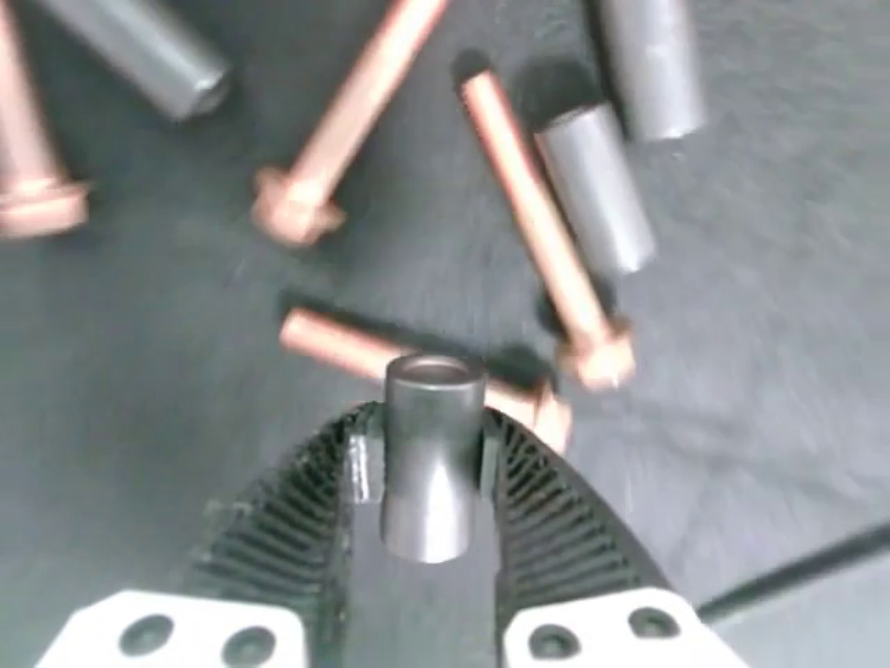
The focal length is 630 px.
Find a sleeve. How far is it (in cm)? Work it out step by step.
Location: (431, 479)
Edge pixels: (427, 563), (437, 356)
Span in the image = √((437 − 427)² + (563 − 356)²) = 207 px
Real span ≈ 4.0 cm
Distance from the camera = focal length × real span / span in the image = 630 × 4.0 / 207 = 12.2 cm
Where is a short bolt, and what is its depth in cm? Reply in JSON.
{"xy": [327, 343], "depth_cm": 16.5}
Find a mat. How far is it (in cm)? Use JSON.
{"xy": [167, 322], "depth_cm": 17.6}
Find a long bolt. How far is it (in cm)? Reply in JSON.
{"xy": [536, 224], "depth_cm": 15.0}
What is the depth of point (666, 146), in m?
0.15
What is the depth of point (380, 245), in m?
0.17
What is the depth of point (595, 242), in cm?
14.7
